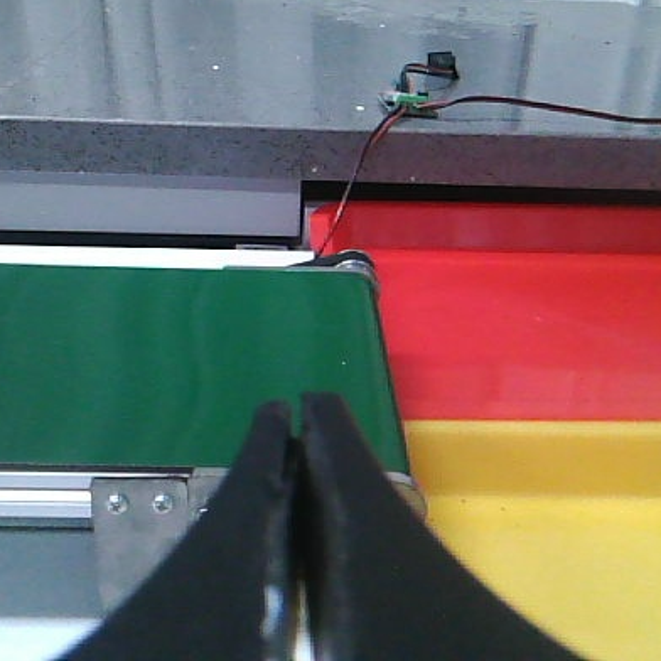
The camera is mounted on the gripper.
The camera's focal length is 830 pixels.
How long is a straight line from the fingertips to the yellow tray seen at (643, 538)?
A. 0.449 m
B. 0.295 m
B

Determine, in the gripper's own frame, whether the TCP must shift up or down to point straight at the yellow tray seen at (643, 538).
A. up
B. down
B

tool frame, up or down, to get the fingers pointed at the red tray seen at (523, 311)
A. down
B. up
A

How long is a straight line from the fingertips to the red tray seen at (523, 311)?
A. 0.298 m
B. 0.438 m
B

